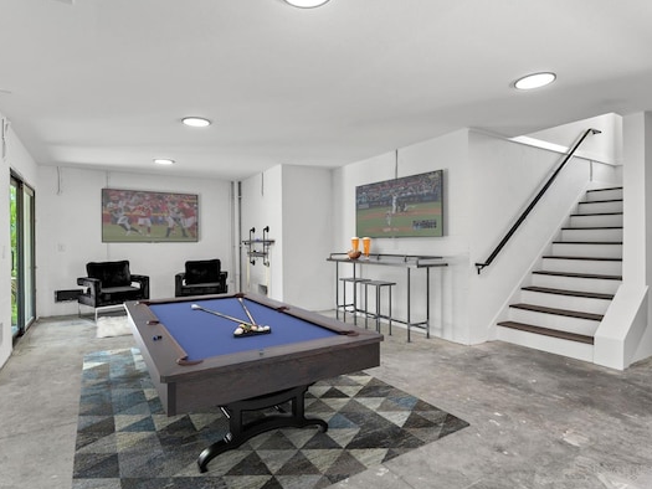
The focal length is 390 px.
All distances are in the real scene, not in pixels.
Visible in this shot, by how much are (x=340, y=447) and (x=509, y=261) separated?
3.44m

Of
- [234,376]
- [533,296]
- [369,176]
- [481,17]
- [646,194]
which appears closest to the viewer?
[234,376]

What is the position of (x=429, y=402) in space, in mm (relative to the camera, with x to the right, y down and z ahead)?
(721, 1116, 2796)

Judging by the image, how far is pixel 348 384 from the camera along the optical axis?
3108 millimetres

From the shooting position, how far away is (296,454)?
2.10 meters

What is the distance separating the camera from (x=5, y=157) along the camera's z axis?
3590 mm

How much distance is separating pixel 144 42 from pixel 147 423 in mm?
2344

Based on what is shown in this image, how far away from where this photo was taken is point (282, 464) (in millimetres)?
2009

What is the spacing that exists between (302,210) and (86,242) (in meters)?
3.56

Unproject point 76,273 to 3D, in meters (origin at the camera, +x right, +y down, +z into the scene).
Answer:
(-4.01, 0.47, 6.10)

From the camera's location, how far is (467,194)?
4399mm

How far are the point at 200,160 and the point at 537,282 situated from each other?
4.80 metres

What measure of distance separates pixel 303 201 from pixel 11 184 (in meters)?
3.78

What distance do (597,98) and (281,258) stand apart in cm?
429

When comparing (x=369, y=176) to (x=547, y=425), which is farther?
(x=369, y=176)

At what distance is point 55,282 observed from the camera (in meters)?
5.91

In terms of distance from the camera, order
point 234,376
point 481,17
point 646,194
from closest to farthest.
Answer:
point 234,376, point 481,17, point 646,194

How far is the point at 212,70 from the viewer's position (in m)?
2.70

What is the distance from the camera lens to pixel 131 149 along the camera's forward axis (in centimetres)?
490

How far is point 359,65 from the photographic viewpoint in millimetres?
2667

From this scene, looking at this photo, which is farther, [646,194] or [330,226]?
[330,226]

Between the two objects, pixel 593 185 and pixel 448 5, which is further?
pixel 593 185

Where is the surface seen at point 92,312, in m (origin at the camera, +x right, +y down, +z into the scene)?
(-3.72, 1.08, 6.07)
